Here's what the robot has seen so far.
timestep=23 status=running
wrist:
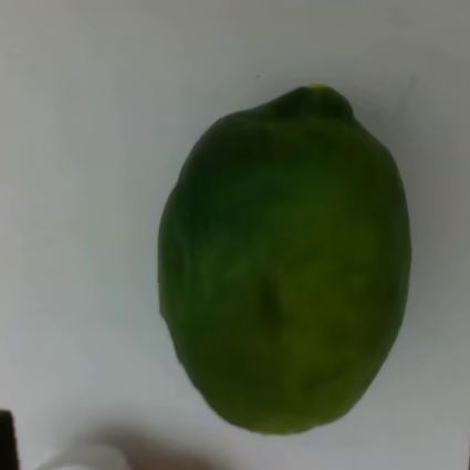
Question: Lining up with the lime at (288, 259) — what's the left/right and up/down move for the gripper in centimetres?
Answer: right 1.2 cm, then up 1.6 cm

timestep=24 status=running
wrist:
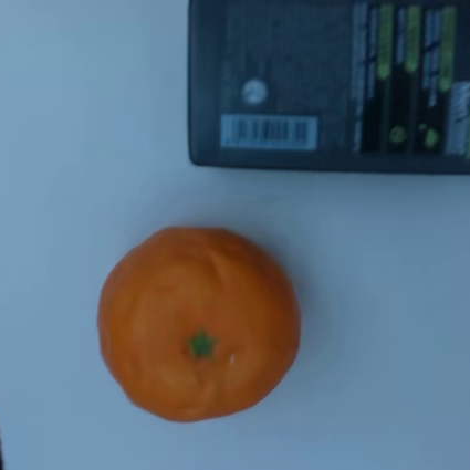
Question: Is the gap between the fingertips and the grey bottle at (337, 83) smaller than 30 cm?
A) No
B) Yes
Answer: B) Yes

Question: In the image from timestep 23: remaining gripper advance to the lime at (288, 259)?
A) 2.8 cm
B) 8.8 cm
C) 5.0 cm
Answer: C) 5.0 cm

